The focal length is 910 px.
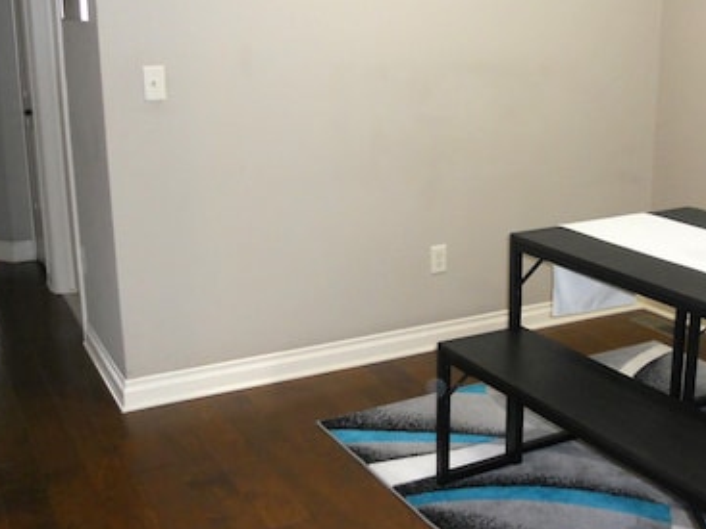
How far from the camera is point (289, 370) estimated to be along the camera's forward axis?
11.6 ft

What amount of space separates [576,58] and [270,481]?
217 cm

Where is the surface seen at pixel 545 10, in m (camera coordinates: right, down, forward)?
(0.79, -1.05, 3.68)

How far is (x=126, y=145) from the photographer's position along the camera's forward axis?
10.2 feet

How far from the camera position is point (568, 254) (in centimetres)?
252

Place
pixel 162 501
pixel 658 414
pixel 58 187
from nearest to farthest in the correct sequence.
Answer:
pixel 658 414
pixel 162 501
pixel 58 187

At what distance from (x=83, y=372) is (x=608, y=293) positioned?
2.04 m

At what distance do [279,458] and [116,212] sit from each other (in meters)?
0.99

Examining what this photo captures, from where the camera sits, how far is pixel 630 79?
3.93 m

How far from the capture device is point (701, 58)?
12.2ft

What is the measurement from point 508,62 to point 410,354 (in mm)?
1259

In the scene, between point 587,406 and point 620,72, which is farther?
point 620,72

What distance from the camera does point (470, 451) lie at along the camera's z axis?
9.50 feet

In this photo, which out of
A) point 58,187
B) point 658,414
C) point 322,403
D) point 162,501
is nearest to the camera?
point 658,414

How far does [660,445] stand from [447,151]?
1847 mm

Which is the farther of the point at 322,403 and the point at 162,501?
the point at 322,403

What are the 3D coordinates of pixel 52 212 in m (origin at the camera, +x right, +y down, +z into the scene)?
(-1.42, -0.25, 4.50)

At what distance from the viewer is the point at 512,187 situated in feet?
12.5

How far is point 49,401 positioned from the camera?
3.44 m

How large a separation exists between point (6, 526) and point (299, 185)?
57.9 inches

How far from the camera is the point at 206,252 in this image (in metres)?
3.32

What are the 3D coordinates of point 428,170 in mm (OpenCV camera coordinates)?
(300, -376, 3610)

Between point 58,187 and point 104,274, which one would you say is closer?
point 104,274
